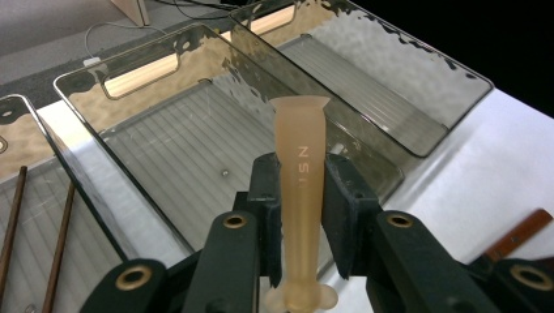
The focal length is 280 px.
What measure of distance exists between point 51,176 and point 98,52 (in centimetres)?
139.1

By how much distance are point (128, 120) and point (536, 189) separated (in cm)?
46.3

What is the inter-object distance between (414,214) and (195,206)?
216mm

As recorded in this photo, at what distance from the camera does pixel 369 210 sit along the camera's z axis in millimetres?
71

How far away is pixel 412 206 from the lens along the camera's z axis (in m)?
0.288

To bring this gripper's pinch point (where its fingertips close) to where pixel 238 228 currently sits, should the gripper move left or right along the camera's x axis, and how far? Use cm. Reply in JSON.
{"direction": "left", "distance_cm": 1.8}

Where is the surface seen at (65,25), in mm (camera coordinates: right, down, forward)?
(-1101, -687, 1467)

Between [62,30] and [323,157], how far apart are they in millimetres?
1873

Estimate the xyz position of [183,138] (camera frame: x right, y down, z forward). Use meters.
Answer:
(-0.101, -0.020, 0.307)

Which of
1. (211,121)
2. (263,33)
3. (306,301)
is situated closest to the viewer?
(306,301)

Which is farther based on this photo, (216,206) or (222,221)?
(216,206)

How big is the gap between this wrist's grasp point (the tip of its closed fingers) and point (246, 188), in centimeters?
17.3

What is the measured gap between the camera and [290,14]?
1.298ft

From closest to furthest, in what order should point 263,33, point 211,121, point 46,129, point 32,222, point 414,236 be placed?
point 414,236 < point 46,129 < point 32,222 < point 211,121 < point 263,33

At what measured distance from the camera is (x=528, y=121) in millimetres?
379

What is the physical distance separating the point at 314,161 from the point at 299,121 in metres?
0.012

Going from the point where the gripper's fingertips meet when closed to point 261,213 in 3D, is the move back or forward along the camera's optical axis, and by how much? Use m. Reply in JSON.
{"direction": "back", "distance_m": 0.043}

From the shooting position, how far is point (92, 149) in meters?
0.289

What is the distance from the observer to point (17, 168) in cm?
26.3

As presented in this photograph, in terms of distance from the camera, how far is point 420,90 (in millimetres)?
356

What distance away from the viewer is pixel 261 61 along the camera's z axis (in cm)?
31.4

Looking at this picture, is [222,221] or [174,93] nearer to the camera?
[222,221]

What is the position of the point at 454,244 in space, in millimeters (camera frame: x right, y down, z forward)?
(169, 84, 269)

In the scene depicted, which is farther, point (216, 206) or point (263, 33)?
point (263, 33)

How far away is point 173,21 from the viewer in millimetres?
1568

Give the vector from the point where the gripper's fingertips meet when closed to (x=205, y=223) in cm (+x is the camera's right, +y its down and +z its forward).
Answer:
(-7.4, 5.3, 14.2)

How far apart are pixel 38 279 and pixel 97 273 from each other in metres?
0.042
